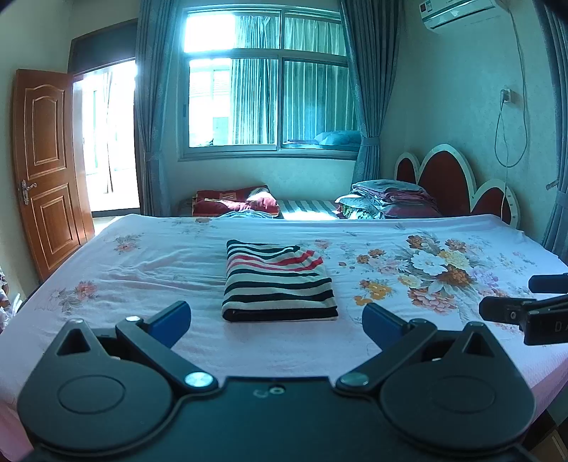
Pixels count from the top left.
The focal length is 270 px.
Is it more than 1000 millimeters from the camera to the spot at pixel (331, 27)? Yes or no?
yes

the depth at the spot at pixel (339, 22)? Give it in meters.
1.858 meters

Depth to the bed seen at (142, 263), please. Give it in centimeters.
62.8 centimeters

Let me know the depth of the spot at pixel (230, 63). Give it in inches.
76.9 inches

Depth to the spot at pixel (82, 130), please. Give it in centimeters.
200.3 centimeters

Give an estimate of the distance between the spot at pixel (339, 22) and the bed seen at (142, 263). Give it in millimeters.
2662 millimeters

